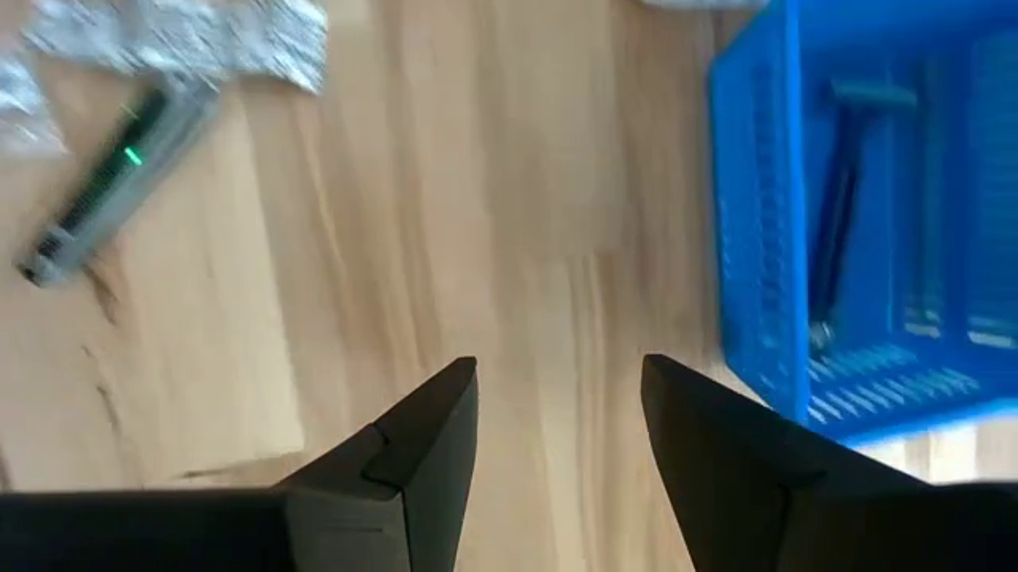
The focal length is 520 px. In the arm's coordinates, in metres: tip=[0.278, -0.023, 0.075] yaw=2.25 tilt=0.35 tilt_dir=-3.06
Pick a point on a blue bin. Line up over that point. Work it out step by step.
Blue bin: pixel (861, 207)
Going straight down, the gripper lands at: (497, 316)
Offset right in the picture ≈ 0.163 m
Offset up in the picture ≈ 0.044 m
Picture right, in the arm's axes = (cos(yaw), sin(yaw)) = (cos(2.25), sin(2.25)) = (-0.628, 0.778)
Picture up, in the arm's axes = (-sin(yaw), cos(yaw)) = (-0.778, -0.628)
Move = offset right · picture right + offset up · picture up = 0.163 · (-0.628, 0.778) + 0.044 · (-0.778, -0.628) = (-0.137, 0.099) m
Goal = tip + move = (0.278, -0.023) + (-0.137, 0.099) = (0.141, 0.076) m
Length of the move = √((-0.137)² + 0.099²) = 0.169 m
Already lined up (within 0.02 m)? 0.169 ≥ 0.02, so no
